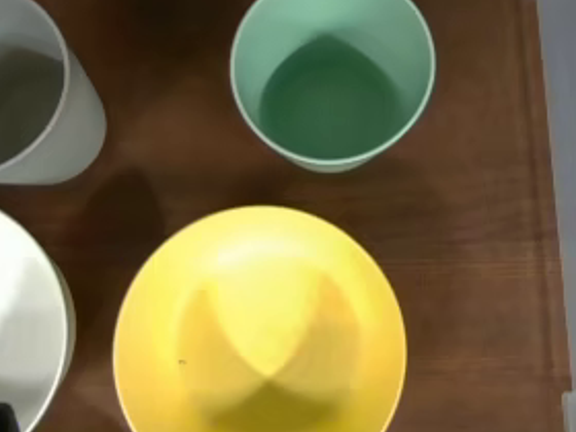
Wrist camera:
The camera is separated from the surface at 513,29 by 13 inches.
The estimated depth of the surface at 272,424 from the camera is 12 inches.
Straight-line distance, the surface at 513,29 to the surface at 272,424: 9 inches.
The distance from the camera to the surface at 56,142 comes out to 11 inches.
The distance between the lens and the surface at 21,126 is 13 inches.
